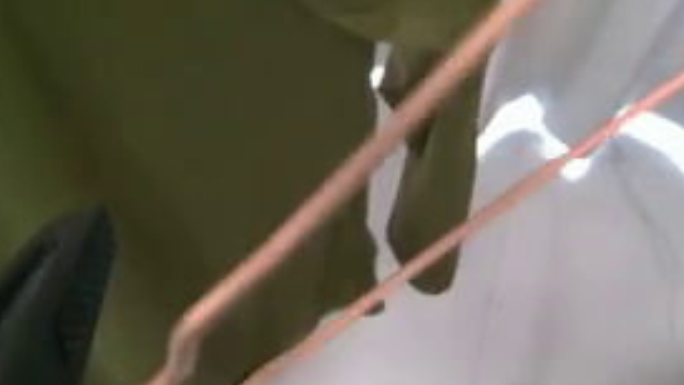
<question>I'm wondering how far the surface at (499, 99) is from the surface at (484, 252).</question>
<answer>Around 24 centimeters</answer>
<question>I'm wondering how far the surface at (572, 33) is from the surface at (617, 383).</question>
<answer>Around 50 centimeters</answer>
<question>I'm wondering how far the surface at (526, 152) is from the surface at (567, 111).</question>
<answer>Around 9 centimeters</answer>
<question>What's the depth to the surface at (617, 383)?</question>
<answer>Around 113 centimeters</answer>
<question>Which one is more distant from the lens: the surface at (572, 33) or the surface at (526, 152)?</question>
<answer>The surface at (526, 152)</answer>
